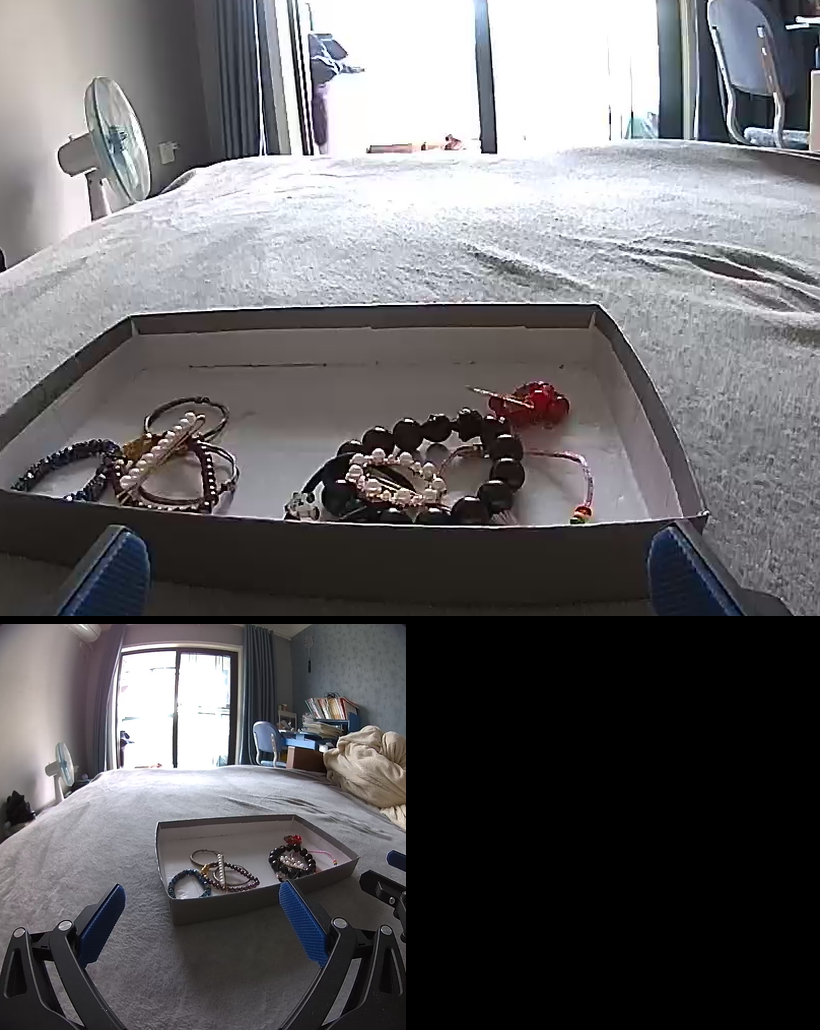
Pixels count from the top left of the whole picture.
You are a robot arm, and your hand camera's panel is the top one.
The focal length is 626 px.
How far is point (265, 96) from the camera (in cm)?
246.1
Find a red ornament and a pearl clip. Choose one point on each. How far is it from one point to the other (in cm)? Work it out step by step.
Red ornament: at (537, 402), depth ≈ 29.4 cm
Pearl clip: at (160, 451), depth ≈ 28.2 cm
Gap across the image ≈ 18.1 cm
Depth gap = 29.4 − 28.2 = 1.2 cm
Total distance = √(gap across the image² + depth gap²) = √(18.1² + 1.2²) = 18.1 cm
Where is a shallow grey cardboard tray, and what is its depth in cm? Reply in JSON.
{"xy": [298, 568], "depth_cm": 19.7}
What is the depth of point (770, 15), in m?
1.01
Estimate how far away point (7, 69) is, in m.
1.48
